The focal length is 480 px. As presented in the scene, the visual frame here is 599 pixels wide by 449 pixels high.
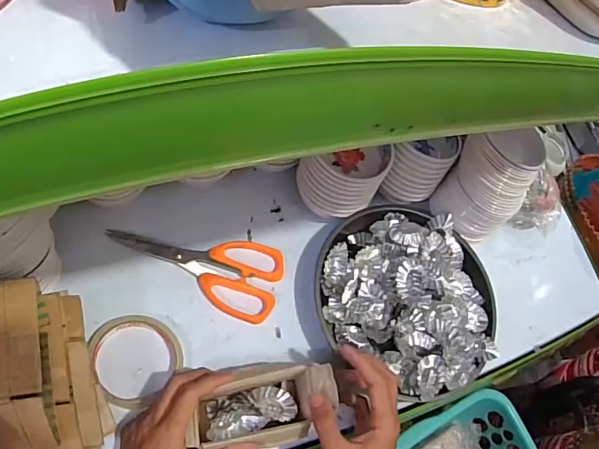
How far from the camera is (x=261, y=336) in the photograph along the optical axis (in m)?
0.465

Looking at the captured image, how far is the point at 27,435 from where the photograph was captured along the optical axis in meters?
0.281

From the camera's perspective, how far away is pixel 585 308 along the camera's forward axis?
24.16 inches

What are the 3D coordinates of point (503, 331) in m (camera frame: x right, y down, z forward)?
(0.256, 0.122, 0.544)

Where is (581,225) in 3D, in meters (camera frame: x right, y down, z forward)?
(0.526, -0.011, 0.779)

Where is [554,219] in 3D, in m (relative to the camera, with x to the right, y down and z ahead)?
(0.374, -0.015, 0.630)

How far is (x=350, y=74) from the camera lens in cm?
14.9

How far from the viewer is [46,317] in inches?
13.37

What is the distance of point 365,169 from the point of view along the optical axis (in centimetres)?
50.0

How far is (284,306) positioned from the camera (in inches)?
19.22

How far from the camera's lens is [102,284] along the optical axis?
1.457 ft

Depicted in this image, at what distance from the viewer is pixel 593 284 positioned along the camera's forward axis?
2.079ft
